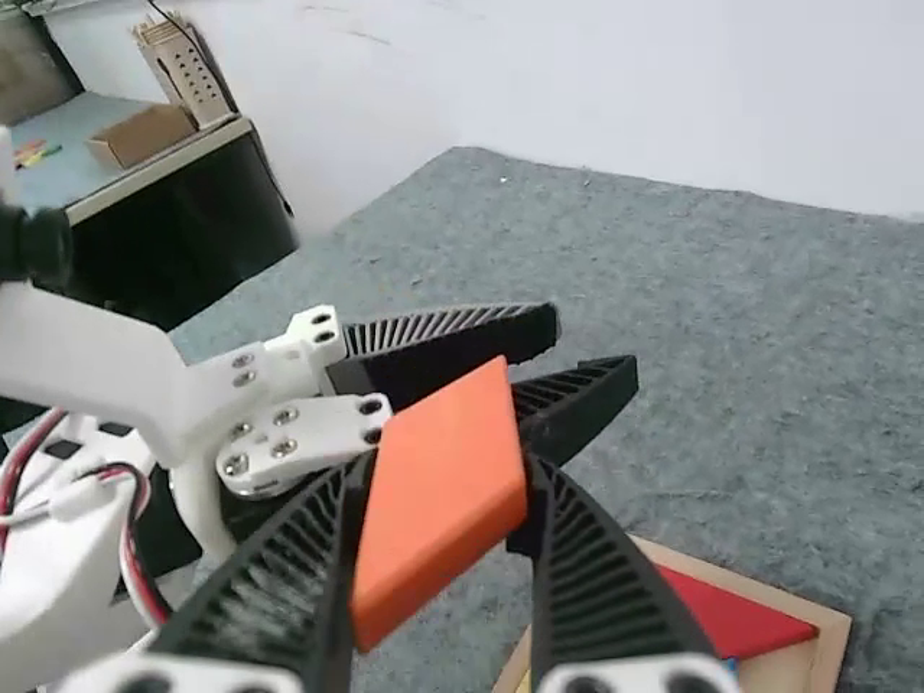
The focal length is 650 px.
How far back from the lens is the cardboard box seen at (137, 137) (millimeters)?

1319mm.

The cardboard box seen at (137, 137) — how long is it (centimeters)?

20.2cm.

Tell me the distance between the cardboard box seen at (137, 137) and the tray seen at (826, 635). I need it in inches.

56.5in.

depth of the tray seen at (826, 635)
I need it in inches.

11.5in.

